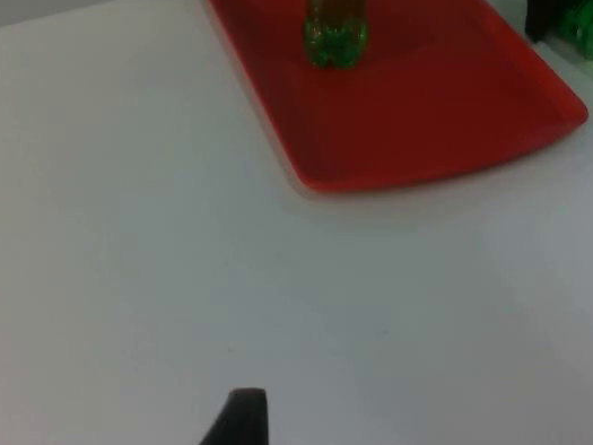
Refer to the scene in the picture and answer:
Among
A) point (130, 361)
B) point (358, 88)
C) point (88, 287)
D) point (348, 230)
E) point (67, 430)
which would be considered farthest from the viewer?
point (358, 88)

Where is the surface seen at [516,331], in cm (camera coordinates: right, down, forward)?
(14.6, 7.3, 46.3)

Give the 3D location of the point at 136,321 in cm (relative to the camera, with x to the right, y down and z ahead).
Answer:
(-10.8, 6.7, 46.4)

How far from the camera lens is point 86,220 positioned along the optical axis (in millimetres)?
523

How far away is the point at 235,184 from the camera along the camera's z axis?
55.0 cm

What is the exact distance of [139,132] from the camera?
590 mm

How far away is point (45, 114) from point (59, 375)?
0.263 meters

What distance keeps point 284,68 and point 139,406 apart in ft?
1.148

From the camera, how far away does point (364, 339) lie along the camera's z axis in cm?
45.6

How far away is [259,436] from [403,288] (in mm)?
397

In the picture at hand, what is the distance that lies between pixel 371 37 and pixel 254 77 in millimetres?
131

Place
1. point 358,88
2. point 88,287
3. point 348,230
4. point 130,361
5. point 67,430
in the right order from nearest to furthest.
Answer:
point 67,430 < point 130,361 < point 88,287 < point 348,230 < point 358,88

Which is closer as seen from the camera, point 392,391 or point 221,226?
point 392,391

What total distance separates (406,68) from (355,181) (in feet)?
0.538

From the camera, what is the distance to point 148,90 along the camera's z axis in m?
0.629

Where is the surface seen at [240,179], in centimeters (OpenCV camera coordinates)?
(-4.5, -3.5, 55.5)

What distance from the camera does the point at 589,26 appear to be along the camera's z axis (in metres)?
0.632

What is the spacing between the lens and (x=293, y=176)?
1.829ft

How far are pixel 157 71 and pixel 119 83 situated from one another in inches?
1.45

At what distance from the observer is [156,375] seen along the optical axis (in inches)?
17.20

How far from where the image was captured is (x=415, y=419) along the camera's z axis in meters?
0.419

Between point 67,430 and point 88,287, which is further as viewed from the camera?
point 88,287
